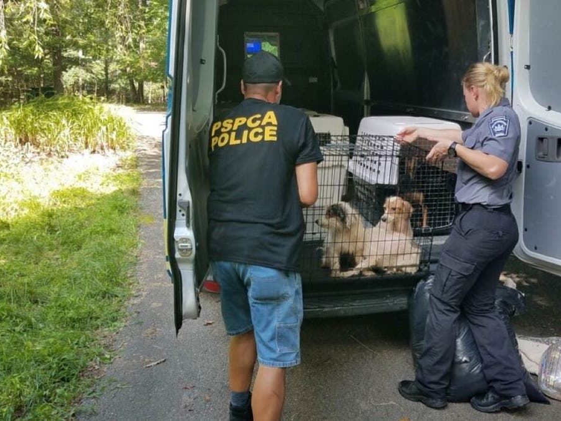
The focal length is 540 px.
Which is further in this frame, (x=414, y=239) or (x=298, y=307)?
(x=414, y=239)

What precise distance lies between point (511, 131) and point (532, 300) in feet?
7.48

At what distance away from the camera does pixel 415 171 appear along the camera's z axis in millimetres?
3434

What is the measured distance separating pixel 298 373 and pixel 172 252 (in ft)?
4.56

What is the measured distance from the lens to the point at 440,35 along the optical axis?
4281 mm

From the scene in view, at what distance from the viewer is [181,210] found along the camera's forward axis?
254cm

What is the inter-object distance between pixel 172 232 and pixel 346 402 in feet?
4.79

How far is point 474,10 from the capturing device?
11.9 ft

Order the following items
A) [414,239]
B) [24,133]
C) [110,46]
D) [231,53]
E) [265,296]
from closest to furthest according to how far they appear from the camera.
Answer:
[265,296], [414,239], [231,53], [24,133], [110,46]

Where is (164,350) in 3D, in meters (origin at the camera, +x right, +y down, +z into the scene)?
(-0.80, 0.97, 3.83)

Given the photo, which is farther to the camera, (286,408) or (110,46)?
(110,46)

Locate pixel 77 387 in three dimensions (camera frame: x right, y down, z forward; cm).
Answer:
(-120, 105, 331)

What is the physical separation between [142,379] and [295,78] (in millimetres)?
4381

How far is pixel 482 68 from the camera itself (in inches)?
113

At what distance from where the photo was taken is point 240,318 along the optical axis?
2.63 m

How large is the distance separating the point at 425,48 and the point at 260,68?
8.59 feet

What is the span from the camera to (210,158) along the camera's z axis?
253 centimetres

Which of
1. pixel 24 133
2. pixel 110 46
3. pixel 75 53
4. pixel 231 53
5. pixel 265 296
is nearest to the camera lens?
pixel 265 296

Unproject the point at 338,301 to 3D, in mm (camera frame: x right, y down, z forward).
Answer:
(356, 560, 3321)

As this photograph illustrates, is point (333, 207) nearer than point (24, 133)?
Yes

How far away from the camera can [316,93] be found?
6840mm

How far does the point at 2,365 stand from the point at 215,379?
130 cm

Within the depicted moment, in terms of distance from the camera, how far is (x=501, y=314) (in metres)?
3.26
